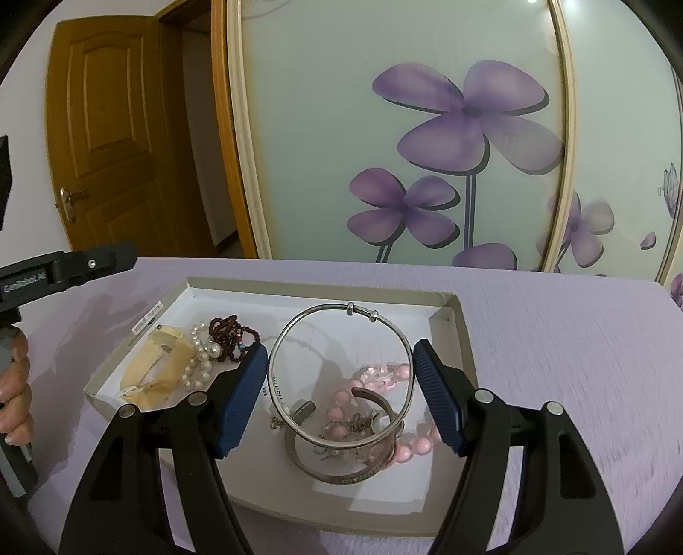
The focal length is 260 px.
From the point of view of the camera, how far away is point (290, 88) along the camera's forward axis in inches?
19.02

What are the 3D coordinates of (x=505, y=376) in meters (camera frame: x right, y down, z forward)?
(0.126, 0.076, 0.163)

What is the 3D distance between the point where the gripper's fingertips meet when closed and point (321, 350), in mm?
83

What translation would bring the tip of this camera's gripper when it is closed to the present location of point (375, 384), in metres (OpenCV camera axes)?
(0.023, 0.039, 0.044)

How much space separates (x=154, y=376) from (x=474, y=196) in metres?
0.663

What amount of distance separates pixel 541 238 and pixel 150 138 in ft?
6.087

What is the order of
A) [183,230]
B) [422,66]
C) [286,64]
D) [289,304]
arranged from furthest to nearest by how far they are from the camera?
[183,230] → [286,64] → [422,66] → [289,304]

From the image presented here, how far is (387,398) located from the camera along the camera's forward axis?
0.536 feet

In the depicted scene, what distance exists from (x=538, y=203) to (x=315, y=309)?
656 mm

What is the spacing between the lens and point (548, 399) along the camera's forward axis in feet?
0.443

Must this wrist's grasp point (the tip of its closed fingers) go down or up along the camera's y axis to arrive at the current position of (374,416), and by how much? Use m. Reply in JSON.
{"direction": "down", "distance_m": 0.052}

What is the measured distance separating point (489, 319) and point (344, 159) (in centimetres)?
48.4

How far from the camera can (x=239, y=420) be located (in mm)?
75

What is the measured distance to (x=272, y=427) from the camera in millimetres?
149

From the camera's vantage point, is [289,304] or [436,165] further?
[436,165]

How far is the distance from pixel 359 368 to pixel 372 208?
0.490m

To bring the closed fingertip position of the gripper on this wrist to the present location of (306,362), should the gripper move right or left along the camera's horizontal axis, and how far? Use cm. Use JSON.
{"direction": "left", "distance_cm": 2.8}

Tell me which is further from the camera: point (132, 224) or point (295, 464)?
point (132, 224)

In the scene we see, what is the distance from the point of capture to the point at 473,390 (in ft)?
0.244

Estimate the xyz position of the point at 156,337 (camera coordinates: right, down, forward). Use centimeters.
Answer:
(-16.3, 5.3, 18.5)

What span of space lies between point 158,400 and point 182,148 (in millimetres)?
1784

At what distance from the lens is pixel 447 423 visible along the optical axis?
7.1 cm

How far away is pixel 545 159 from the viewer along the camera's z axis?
1.438 feet

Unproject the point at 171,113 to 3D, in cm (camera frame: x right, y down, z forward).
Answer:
(-108.0, -104.5, 117.3)

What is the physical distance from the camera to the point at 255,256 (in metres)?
0.727

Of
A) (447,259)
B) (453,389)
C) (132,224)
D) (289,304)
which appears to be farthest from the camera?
(132,224)

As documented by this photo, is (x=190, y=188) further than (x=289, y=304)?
Yes
